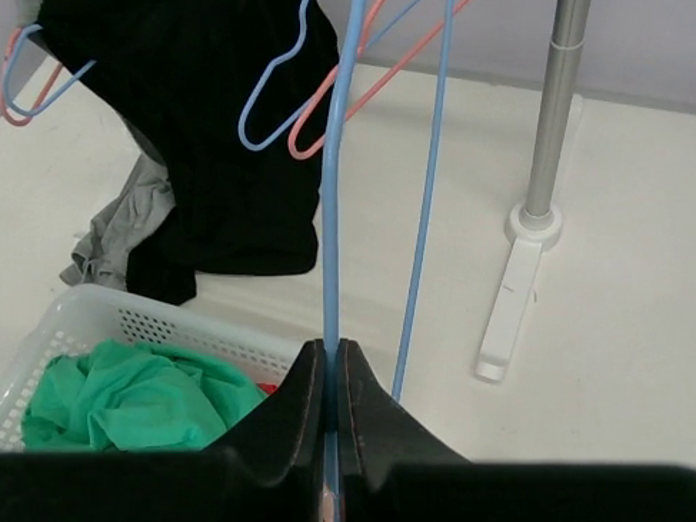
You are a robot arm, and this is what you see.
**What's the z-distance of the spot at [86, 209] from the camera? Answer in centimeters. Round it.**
Its depth is about 73 cm.

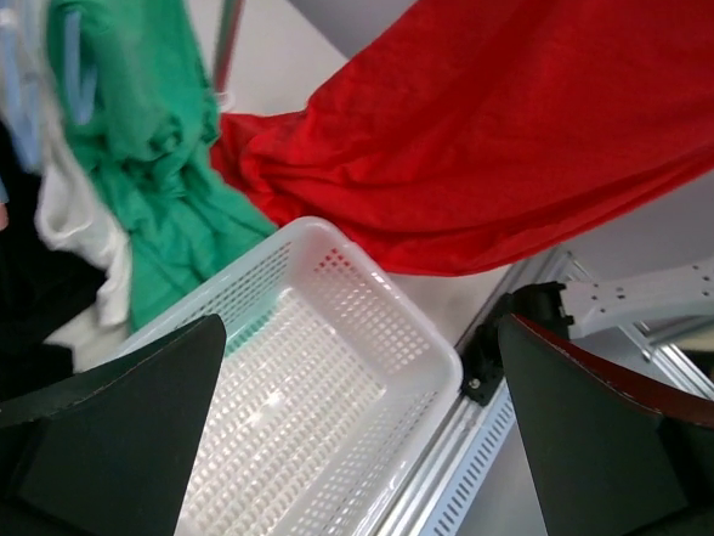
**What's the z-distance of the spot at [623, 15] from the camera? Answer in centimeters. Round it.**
Its depth is about 41 cm.

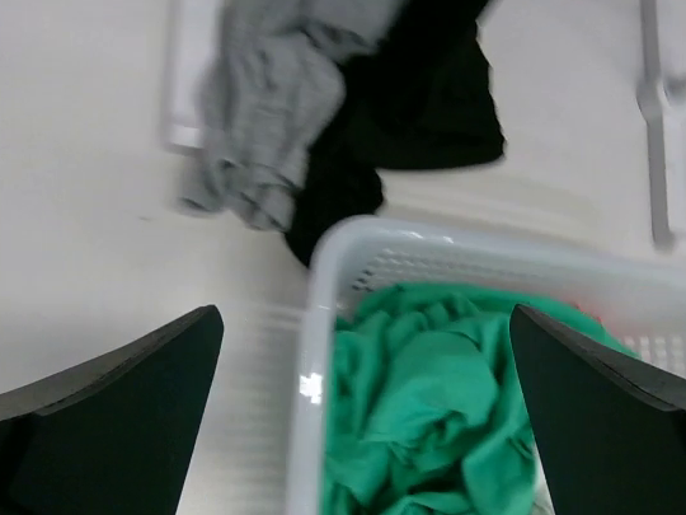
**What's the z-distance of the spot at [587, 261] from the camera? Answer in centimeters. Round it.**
Its depth is about 35 cm.

